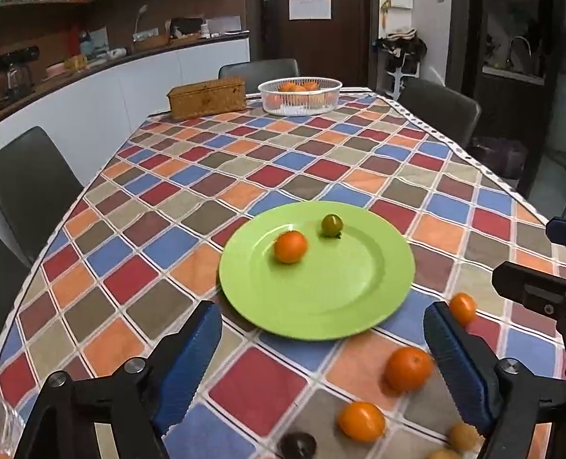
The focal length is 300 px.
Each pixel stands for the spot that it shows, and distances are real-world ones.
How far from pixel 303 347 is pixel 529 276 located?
0.215 m

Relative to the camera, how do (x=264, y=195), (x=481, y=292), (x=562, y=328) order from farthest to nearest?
(x=264, y=195) > (x=481, y=292) > (x=562, y=328)

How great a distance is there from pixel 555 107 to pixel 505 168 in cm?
106.9

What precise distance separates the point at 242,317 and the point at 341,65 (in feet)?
8.112

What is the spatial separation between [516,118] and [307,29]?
6.075ft

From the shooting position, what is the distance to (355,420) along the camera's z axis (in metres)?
0.191

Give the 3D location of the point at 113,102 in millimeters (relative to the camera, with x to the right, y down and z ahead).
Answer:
(-1091, -777, 1576)

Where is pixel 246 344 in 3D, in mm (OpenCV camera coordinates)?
(-38, 113, 284)

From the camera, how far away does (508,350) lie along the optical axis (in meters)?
0.230

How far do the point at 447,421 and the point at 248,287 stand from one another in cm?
24.1

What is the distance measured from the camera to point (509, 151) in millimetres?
1794

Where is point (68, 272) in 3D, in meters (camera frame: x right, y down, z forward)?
(-0.336, 0.067, 0.384)

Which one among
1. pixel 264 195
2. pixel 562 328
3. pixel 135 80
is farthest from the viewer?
pixel 135 80

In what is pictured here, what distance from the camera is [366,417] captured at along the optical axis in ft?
0.624

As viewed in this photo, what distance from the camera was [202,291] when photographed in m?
0.342

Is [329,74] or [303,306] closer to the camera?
[303,306]

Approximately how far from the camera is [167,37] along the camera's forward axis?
1695mm

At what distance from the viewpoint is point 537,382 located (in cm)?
5.4

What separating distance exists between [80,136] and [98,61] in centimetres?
81.8

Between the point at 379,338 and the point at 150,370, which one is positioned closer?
the point at 150,370

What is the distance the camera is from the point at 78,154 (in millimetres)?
1209

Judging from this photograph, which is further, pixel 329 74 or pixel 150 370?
pixel 329 74

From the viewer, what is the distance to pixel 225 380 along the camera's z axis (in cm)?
25.3
